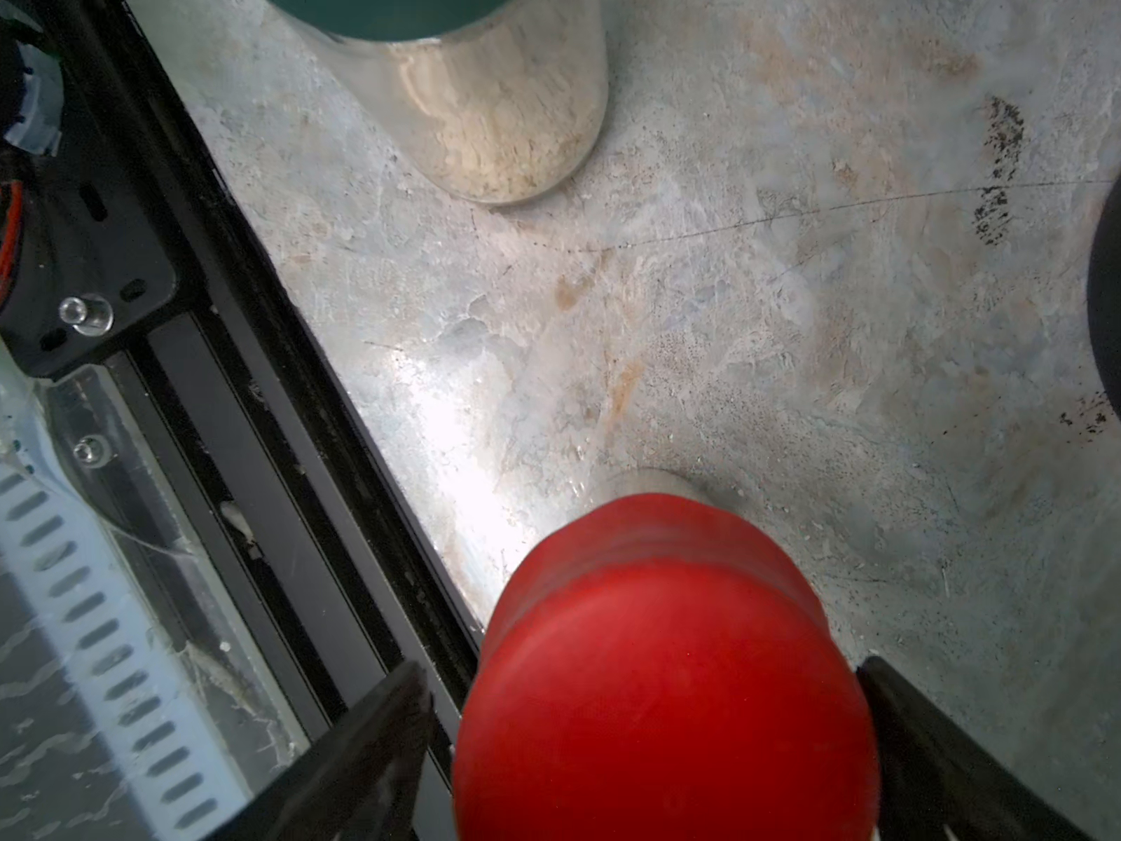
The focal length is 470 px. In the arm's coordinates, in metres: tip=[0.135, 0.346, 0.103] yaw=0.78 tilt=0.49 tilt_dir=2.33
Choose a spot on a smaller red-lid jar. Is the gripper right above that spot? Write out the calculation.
Smaller red-lid jar: at (660, 671)
Where the gripper would land: (633, 684)
Offset right in the image ≈ 0.003 m
Offset up in the image ≈ 0.016 m
Image right, in the arm's axes = (cos(yaw), sin(yaw)) = (cos(0.78), sin(0.78)) = (0.711, 0.703)
Image up, in the arm's axes = (-sin(yaw), cos(yaw)) = (-0.703, 0.711)
Move = offset right × image right + offset up × image up = 0.003 × (0.711, 0.703) + 0.016 × (-0.703, 0.711) = (-0.009, 0.013) m
Goal = tip + move = (0.135, 0.346) + (-0.009, 0.013) = (0.126, 0.359) m
Distance to move = √((-0.009)² + 0.013²) = 0.016 m
Lined up (within 0.02 m)? 0.016 < 0.02, so yes
